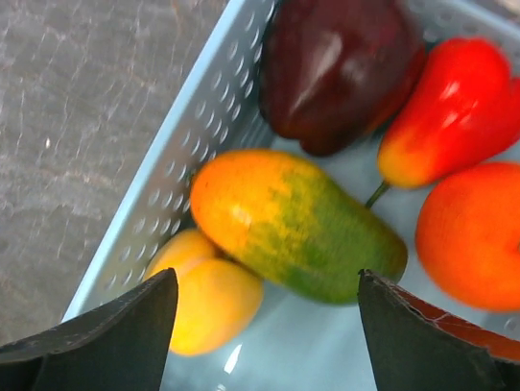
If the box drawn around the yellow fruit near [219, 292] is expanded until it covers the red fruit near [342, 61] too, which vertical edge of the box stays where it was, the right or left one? left
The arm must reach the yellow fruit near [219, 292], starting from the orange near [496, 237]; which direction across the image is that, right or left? left
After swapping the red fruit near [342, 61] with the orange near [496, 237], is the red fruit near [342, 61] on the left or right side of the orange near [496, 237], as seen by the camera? right
